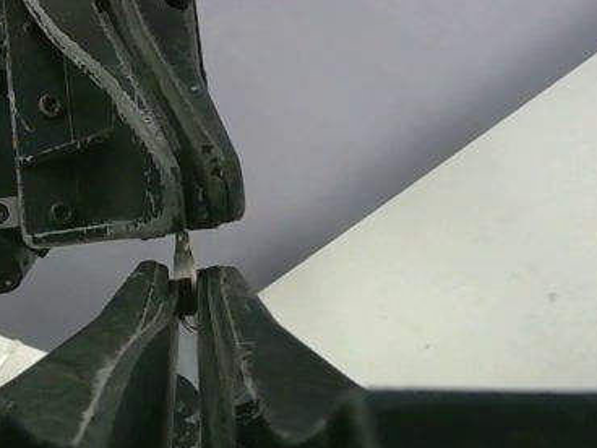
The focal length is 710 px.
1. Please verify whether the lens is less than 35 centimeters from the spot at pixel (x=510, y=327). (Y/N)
N
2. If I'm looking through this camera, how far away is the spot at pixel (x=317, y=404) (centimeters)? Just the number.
7.9
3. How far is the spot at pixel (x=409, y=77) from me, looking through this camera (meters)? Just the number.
0.731
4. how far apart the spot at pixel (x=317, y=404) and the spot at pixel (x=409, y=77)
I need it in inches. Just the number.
26.9
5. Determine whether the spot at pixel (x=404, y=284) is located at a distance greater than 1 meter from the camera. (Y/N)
N
